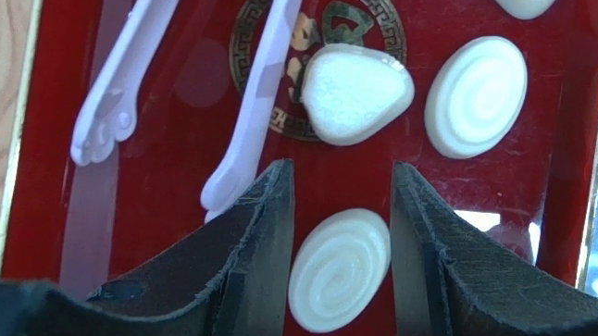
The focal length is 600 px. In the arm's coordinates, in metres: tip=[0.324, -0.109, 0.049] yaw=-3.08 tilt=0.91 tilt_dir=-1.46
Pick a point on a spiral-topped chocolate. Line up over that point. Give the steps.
Spiral-topped chocolate: pixel (340, 267)
Where the gripper would land: (351, 171)
Error right in the picture ≈ -0.002 m
Error up in the picture ≈ -0.027 m
Picture right, in the arm's axes = (cos(yaw), sin(yaw)) = (cos(-3.08), sin(-3.08)) = (-0.998, -0.062)
Picture up, in the arm's axes = (-sin(yaw), cos(yaw)) = (0.062, -0.998)
Move = error right × picture right + error up × picture up = -0.002 × (-0.998, -0.062) + (-0.027) × (0.062, -0.998) = (0.000, 0.027) m
Target = tip + move = (0.324, -0.109) + (0.000, 0.027) = (0.324, -0.082) m
Distance to move = √(0.000² + 0.027²) = 0.027 m
Lined up before moving (within 0.02 m)? 0.027 ≥ 0.02, so no
